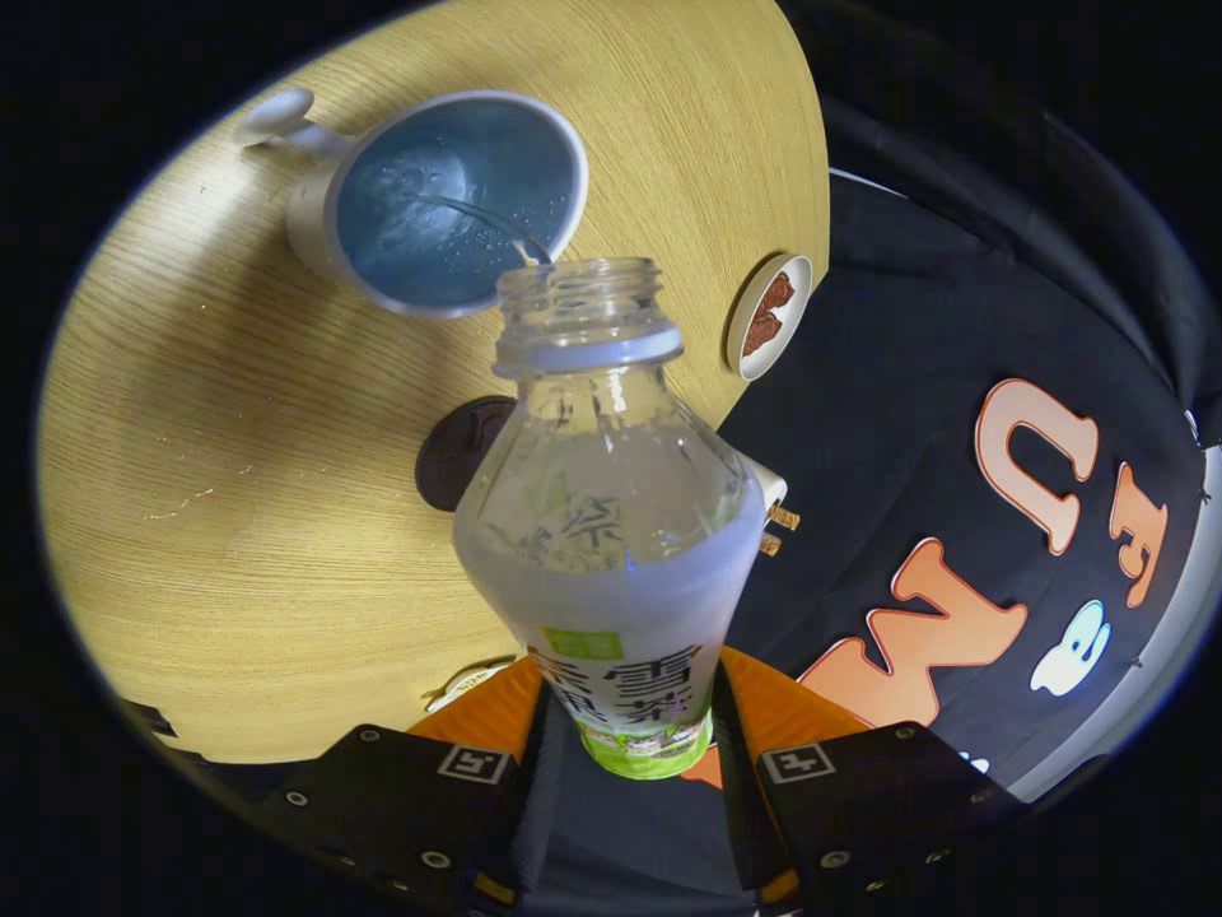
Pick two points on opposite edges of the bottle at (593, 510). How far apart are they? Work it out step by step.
Physical size ≈ 5.8 cm
Edge pixels: (469, 487), (759, 541)
Size in the image = √((759 - 469)² + (541 - 487)²) = 295 px
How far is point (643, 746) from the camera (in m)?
0.117
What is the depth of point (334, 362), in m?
0.162
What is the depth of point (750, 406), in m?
0.664
